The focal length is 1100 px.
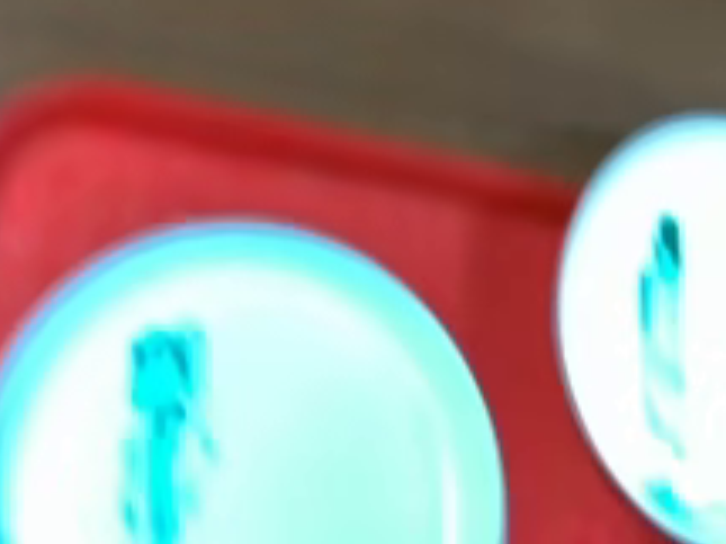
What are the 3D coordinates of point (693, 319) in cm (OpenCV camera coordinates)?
(14.4, 2.0, 47.5)

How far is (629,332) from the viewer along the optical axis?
1.510 feet

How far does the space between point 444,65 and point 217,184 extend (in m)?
0.124

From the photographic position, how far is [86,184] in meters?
0.400

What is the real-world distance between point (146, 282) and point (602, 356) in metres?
0.187

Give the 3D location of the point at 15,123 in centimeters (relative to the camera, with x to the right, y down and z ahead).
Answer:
(-12.1, -5.2, 38.5)

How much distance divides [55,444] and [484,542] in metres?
0.157

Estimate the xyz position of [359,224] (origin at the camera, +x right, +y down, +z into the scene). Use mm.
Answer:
(-1, -19, 439)

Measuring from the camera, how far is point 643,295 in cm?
46.5

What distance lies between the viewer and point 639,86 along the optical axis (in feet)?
1.717

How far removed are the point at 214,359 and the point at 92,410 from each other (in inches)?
1.81

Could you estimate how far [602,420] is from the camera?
44.4 centimetres

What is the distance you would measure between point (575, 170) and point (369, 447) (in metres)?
0.165

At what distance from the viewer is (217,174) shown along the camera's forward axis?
16.56 inches

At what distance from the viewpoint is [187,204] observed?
41.3 cm

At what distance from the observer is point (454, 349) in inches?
16.61

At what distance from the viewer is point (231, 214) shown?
41.8 cm
